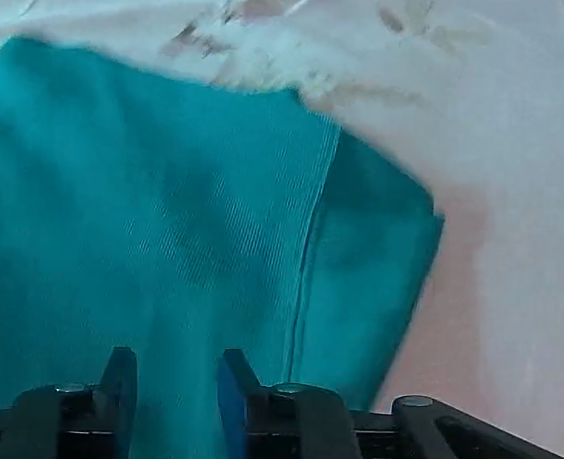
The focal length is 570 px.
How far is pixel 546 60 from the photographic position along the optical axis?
0.37 m

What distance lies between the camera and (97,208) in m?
0.25

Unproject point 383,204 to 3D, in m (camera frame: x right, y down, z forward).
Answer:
(0.046, -0.011, 0.256)

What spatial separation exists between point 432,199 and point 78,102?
7.81 inches

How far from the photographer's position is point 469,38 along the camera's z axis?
386 mm

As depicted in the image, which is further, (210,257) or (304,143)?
(304,143)

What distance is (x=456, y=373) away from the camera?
205 millimetres

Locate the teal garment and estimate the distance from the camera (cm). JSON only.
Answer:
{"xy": [115, 217], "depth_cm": 24.7}

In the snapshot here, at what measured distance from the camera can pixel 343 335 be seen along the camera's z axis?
208mm

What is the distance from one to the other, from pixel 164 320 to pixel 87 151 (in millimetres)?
113

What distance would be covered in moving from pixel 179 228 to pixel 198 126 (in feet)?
0.23

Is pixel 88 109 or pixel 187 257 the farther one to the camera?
pixel 88 109

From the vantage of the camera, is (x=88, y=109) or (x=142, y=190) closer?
(x=142, y=190)

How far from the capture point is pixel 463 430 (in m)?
0.08

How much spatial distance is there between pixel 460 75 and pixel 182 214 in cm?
21.5

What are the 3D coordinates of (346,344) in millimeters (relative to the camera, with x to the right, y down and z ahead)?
(24, 42, 205)

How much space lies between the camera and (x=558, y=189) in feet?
0.91

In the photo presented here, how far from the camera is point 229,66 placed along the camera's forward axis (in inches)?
14.08
